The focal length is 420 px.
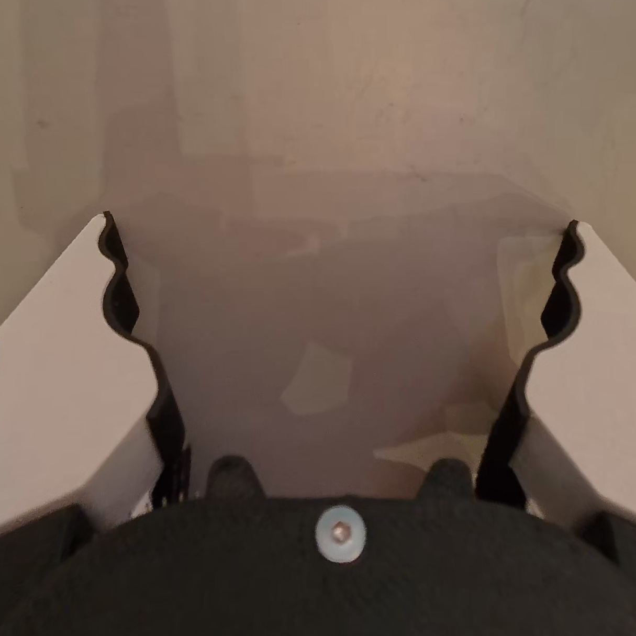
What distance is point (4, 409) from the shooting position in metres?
0.074

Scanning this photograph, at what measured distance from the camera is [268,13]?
13.7 centimetres

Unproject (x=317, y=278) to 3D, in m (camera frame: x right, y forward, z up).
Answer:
(0.000, 0.139, 0.014)

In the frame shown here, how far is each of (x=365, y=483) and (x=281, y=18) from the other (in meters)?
0.160

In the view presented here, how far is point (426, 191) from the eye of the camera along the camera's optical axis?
0.447 feet

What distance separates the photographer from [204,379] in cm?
14.1

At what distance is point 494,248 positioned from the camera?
5.33 inches

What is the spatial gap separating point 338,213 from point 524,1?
0.105 m

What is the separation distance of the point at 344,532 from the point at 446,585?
0.042 ft

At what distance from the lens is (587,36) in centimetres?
13.2

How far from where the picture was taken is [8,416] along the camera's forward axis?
73 mm

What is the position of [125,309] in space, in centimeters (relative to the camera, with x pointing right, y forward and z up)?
(-4.5, 10.3, 0.3)

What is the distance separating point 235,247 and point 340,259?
0.035m

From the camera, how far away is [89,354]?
0.081 metres

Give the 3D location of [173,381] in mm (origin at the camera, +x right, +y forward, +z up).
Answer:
(-45, 141, -18)

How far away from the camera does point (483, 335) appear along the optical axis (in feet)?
0.447
